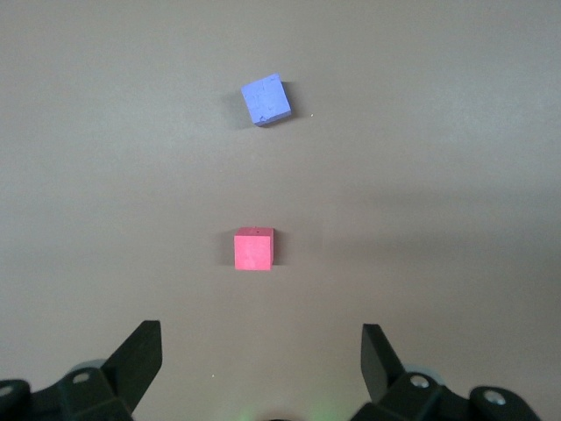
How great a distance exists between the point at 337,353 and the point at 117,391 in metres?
0.596

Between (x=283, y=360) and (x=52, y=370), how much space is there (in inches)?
18.64

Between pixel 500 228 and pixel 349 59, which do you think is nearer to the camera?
pixel 349 59

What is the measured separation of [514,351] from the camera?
633 millimetres

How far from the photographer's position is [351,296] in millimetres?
628

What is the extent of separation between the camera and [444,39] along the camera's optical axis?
54.2 cm

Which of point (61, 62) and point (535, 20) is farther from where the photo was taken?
point (61, 62)

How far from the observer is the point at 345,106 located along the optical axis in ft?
1.865

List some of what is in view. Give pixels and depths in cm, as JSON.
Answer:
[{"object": "pinkish-red cube", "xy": [252, 249], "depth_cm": 56.0}, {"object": "purple-blue cube", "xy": [266, 99], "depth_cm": 51.5}]

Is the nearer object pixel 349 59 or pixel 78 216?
pixel 349 59

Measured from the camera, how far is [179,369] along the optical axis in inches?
26.53

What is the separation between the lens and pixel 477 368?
64.3 centimetres

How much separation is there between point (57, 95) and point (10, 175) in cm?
17.6

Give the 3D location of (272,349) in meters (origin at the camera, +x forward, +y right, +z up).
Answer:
(0.656, -0.021, -0.262)

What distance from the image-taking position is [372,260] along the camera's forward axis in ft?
2.015

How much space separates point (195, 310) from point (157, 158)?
0.956ft

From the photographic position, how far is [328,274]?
623 mm

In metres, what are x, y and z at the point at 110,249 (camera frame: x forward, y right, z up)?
(0.633, -0.323, -0.066)
